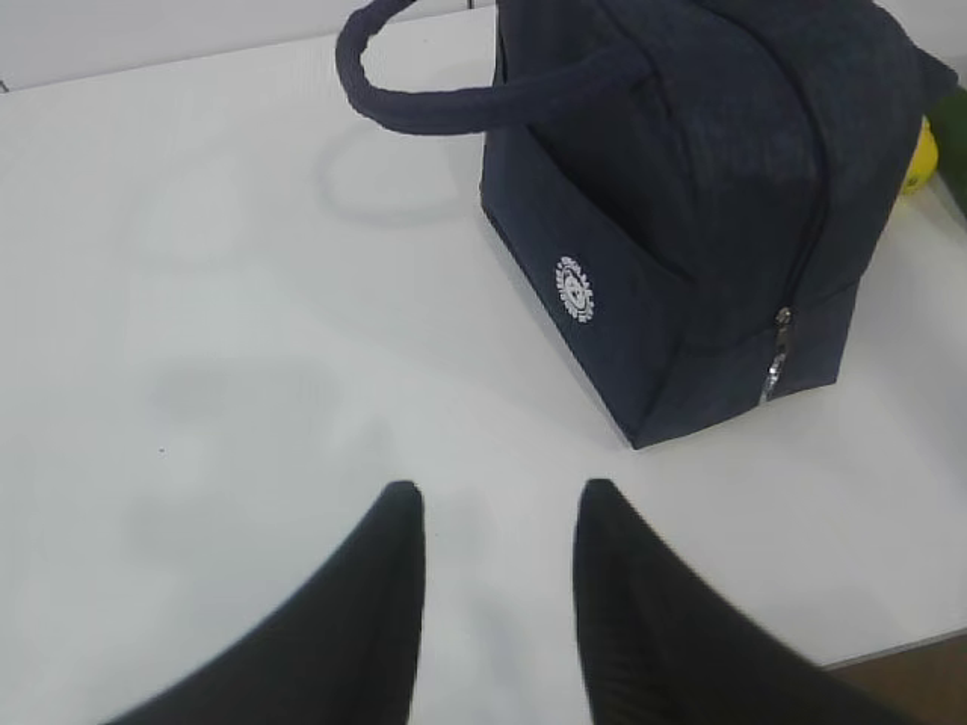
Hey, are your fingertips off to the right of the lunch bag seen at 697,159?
No
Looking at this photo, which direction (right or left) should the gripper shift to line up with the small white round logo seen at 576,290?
Right
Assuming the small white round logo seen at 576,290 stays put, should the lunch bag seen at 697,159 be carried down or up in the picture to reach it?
Down
